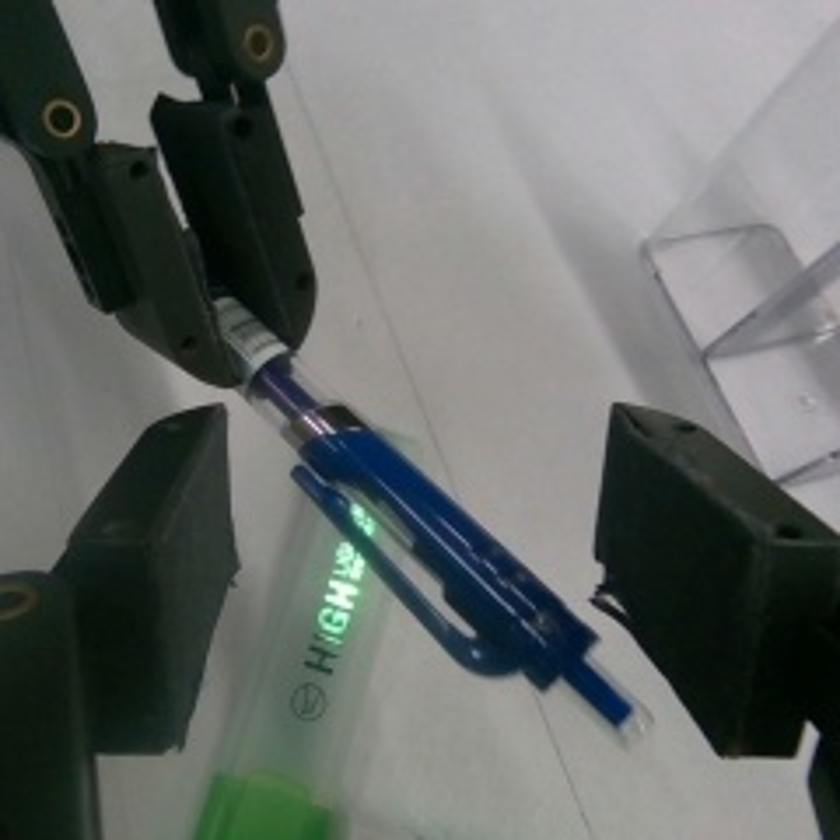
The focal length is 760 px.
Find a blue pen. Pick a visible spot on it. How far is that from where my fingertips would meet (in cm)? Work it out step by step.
Where the fingertips would meet: at (408, 463), depth ≈ 11.2 cm
Blue pen: at (533, 638), depth ≈ 10.1 cm
Ahead = object depth − fingertip depth = 10.1 − 11.2 = -1.1 cm
Right of the fingertips ≈ 1.6 cm
Down from the fingertips ≈ 2.3 cm
Straight-line distance = √(ahead² + right² + down²) = √((-1.1)² + 1.6² + 2.3²) = 3.0 cm
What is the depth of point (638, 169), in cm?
25.3
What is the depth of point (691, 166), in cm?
26.0
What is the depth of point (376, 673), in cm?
17.0
